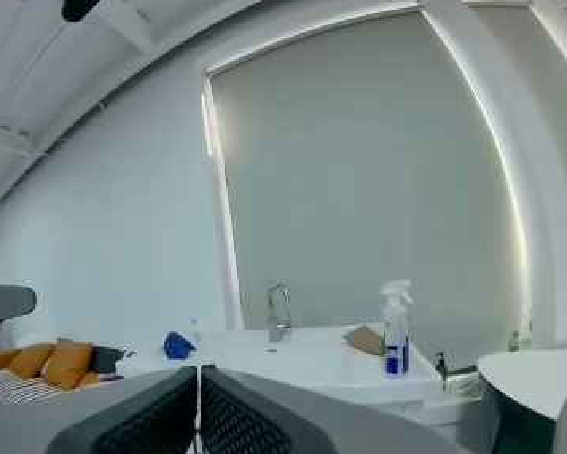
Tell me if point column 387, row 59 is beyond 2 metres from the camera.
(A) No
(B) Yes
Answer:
A
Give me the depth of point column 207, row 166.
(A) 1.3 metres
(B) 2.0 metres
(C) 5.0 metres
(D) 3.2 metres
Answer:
A
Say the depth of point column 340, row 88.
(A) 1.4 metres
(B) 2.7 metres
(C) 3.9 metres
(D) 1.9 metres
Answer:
A
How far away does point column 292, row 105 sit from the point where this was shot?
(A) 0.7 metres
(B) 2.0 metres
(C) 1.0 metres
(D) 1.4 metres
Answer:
D
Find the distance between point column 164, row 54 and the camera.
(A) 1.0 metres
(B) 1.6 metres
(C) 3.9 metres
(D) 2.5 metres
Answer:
B
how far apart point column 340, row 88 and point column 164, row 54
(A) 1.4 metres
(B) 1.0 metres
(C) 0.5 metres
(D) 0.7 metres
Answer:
A
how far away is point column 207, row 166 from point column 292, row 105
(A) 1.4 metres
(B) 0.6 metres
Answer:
B
